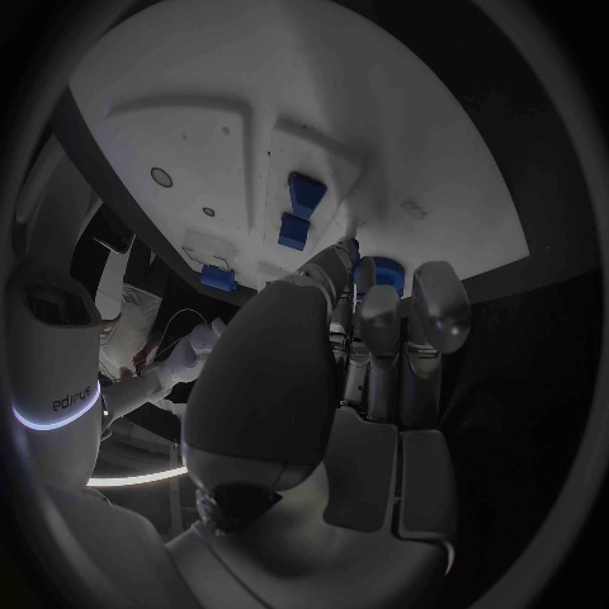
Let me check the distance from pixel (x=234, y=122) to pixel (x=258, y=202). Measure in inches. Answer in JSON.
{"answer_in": 3}
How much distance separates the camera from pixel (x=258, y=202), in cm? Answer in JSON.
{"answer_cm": 14}
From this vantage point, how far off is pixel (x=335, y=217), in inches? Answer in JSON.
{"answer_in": 5}
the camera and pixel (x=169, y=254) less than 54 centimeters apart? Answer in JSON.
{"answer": true}
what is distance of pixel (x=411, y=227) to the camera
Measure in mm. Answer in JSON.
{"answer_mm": 118}
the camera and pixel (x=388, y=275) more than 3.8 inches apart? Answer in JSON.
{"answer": true}
